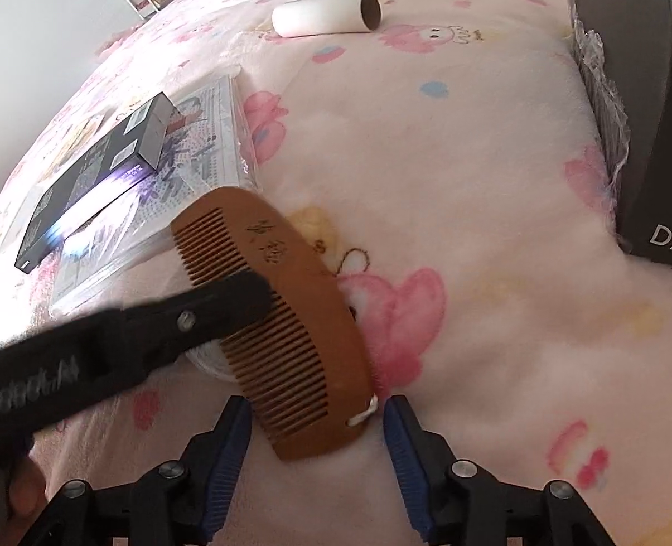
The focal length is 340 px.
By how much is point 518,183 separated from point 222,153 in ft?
0.528

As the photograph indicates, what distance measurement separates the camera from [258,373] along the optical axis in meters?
0.113

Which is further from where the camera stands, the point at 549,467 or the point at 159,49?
the point at 159,49

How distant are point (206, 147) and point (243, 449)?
0.595 ft

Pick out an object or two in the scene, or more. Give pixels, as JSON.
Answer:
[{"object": "white paper roll", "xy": [325, 16]}]

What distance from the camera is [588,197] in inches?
4.80

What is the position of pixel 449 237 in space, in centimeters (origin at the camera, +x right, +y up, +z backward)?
(4.5, 1.4, -13.0)

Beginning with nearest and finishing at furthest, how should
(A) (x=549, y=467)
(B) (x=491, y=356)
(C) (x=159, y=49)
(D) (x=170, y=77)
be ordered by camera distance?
(A) (x=549, y=467), (B) (x=491, y=356), (D) (x=170, y=77), (C) (x=159, y=49)

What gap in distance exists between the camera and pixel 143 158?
0.194 metres

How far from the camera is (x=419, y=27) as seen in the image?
0.765 feet

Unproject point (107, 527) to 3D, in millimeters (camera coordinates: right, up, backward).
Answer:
(-53, -58, -50)

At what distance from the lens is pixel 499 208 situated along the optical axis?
13.0cm

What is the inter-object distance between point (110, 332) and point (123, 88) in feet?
1.636

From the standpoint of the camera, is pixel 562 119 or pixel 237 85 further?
pixel 237 85

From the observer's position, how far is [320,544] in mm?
86

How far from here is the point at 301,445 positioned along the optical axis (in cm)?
10.2

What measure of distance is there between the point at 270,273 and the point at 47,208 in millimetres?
269

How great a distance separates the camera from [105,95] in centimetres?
42.7
